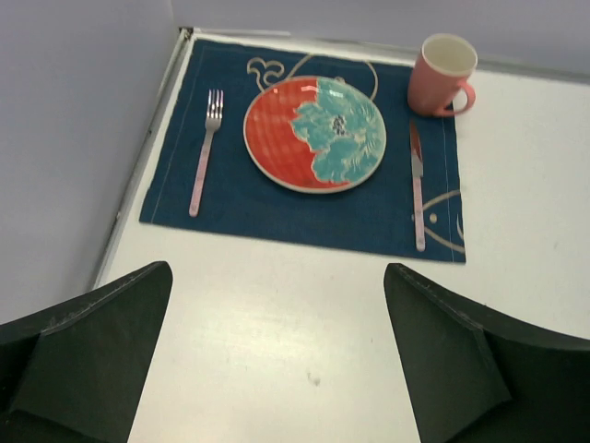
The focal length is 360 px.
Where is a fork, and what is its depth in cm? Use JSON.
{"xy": [216, 94], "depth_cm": 59.3}
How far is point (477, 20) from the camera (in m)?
0.608
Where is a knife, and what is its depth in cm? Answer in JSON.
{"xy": [415, 137], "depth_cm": 57.4}
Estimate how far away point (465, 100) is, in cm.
61.5
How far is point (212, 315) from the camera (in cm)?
45.1
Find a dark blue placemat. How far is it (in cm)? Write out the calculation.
Position in the image: (367, 217)
Opposite edges: (167, 131), (458, 169)
Size in pixels = sqrt((458 - 167)**2 + (169 - 131)**2) = 293 px
Actual size ~ 45.6 cm
Distance = focal length * actual size / size in pixels = 360 * 45.6 / 293 = 56.0 cm
